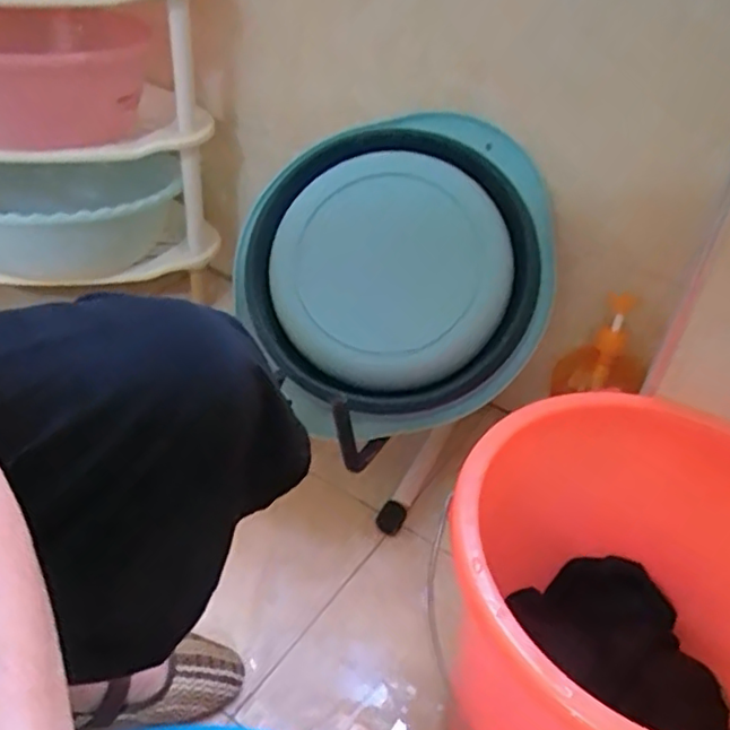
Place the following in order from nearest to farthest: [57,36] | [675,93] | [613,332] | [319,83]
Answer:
1. [675,93]
2. [613,332]
3. [319,83]
4. [57,36]

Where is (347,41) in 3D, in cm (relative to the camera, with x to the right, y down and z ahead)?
(-2.2, -40.5, 88.6)

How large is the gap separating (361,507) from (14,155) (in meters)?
0.719

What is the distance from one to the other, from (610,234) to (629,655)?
0.485 meters

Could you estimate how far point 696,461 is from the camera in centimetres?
61.9

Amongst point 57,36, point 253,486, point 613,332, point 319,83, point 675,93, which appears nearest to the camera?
point 253,486

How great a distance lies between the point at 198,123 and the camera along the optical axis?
103.2 centimetres

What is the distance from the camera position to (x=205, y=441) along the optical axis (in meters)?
0.424

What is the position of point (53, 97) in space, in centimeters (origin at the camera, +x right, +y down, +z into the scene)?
(-44.9, -38.5, 102.1)

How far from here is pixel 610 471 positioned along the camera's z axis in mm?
680

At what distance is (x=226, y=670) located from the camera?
0.692 metres

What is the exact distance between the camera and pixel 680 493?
643 millimetres

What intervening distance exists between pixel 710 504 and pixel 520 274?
1.015 ft

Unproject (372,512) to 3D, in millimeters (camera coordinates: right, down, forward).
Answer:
(9, 184, 883)

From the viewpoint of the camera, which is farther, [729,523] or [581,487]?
[581,487]

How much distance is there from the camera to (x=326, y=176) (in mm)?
836

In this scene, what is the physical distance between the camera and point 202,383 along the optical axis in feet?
1.346

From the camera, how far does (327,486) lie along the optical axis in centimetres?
90.4

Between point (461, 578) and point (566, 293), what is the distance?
646 mm

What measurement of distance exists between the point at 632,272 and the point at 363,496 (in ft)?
1.415

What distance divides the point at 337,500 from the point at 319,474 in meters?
0.042

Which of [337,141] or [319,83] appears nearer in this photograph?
[337,141]

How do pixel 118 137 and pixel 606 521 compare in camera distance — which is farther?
pixel 118 137
